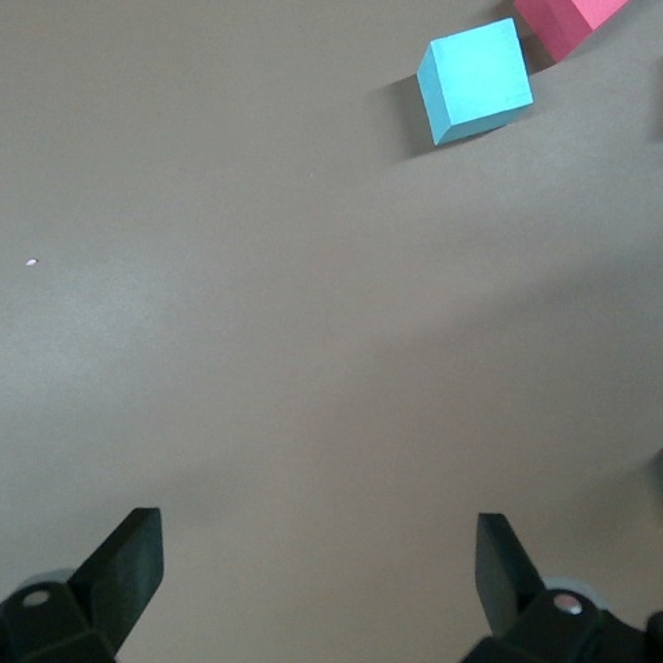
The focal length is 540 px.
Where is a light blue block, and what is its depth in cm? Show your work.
Position in the image: (474, 82)
Opposite edges: (423, 95), (524, 66)
Apparent span = √((524 − 423)² + (95 − 66)²) = 105 px
True span ≈ 7.4 cm
Distance from the camera = focal length × true span / apparent span = 540 × 7.4 / 105 = 38.1 cm
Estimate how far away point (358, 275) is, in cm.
44.3
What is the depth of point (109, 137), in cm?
42.0
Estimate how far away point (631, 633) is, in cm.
10.3
